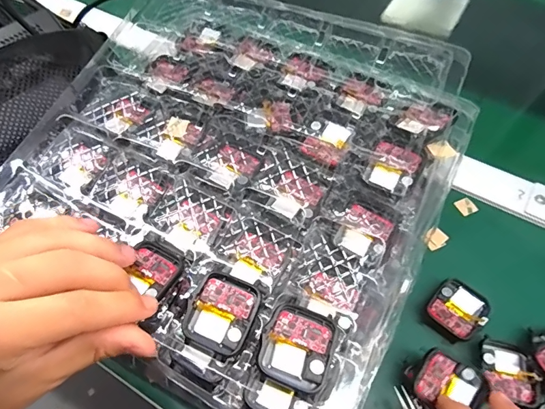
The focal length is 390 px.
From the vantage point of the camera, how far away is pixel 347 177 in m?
0.282

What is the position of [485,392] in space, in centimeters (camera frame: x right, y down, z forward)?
(13.9, 12.6, 27.5)

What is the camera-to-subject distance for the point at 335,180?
0.915 ft

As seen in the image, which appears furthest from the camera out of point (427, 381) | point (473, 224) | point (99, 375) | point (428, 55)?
point (99, 375)

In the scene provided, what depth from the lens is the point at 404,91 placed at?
0.324 metres

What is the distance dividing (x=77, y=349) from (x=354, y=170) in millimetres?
210

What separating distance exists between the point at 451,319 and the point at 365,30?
0.770 feet

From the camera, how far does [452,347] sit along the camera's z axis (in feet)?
1.014

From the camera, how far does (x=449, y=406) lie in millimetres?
256

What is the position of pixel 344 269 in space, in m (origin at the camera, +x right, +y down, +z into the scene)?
(0.042, 0.040, 0.245)

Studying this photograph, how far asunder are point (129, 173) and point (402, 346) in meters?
0.241

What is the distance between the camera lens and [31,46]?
0.317 meters

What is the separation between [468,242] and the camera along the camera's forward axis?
1.194 feet

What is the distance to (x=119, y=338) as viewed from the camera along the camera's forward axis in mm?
182

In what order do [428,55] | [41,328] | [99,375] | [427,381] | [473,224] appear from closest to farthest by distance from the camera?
[41,328] → [427,381] → [428,55] → [473,224] → [99,375]

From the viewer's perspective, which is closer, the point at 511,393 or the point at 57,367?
the point at 57,367

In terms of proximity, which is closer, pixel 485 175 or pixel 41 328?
pixel 41 328

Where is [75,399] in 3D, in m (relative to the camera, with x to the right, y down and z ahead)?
(-0.490, 0.485, 0.875)

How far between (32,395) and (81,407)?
2.910 ft

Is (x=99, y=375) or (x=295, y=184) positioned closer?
(x=295, y=184)

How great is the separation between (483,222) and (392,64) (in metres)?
0.163

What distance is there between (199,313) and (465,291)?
21.9cm

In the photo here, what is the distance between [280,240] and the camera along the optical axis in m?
0.255
